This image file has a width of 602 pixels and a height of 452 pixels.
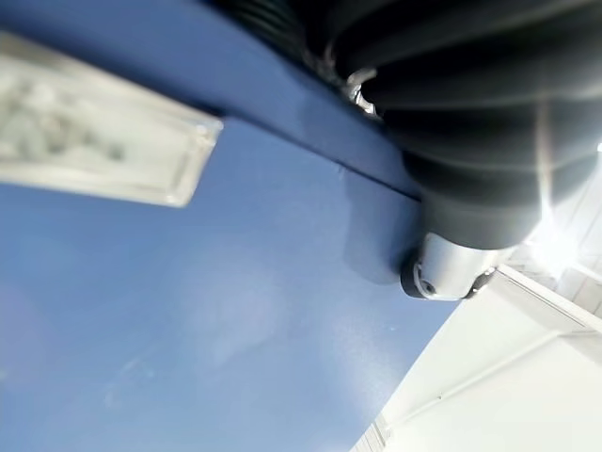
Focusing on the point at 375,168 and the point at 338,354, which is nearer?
the point at 375,168

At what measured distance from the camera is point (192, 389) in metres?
0.077

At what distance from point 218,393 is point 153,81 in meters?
0.078

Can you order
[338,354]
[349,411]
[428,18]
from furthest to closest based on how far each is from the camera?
[349,411]
[338,354]
[428,18]

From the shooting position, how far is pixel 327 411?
11.4cm

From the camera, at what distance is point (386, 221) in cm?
7.7

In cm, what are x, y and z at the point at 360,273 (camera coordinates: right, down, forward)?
(1.5, 0.9, 8.2)

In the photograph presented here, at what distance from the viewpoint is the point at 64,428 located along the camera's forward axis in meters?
0.067

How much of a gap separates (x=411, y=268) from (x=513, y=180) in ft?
0.126

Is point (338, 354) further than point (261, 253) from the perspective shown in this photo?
Yes

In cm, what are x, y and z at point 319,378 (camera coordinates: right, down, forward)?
(0.4, 4.6, 9.9)

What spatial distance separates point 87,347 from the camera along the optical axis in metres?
0.057

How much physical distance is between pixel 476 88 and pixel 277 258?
4.8 cm

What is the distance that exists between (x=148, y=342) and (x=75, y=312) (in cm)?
1.5

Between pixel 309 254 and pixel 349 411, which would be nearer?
pixel 309 254

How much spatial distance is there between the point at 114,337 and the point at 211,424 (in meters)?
0.051

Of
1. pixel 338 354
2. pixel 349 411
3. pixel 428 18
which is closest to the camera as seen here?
pixel 428 18

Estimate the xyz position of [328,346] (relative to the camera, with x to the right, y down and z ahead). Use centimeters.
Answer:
(0.6, 3.2, 9.1)

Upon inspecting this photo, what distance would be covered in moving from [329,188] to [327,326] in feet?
0.142

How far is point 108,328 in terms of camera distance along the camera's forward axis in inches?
2.23

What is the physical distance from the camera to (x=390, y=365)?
0.379ft

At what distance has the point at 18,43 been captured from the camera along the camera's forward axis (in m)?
0.034

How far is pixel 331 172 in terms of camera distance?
6.2 centimetres
